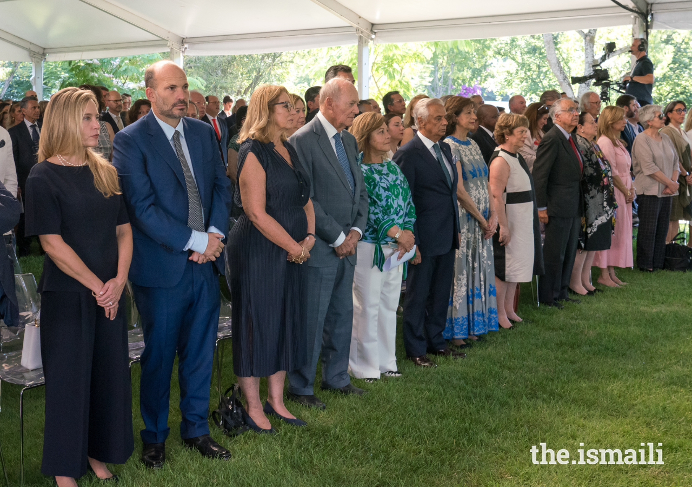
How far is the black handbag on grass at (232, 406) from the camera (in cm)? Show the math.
Edge pixels: (227, 388), (237, 435)
Physical size ≈ 24.3 cm
Apparent size = √((237 - 227)² + (435 - 388)²) = 48 px
Focal length ≈ 650 px
Distance = focal length × physical size / apparent size = 650 × 24.3 / 48 = 329.1 cm
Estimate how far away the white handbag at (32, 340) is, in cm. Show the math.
Edge pixels: (36, 317), (36, 369)
Physical size ≈ 22.6 cm
Apparent size = 369 - 317 = 52 px
Distance = focal length × physical size / apparent size = 650 × 22.6 / 52 = 282.5 cm
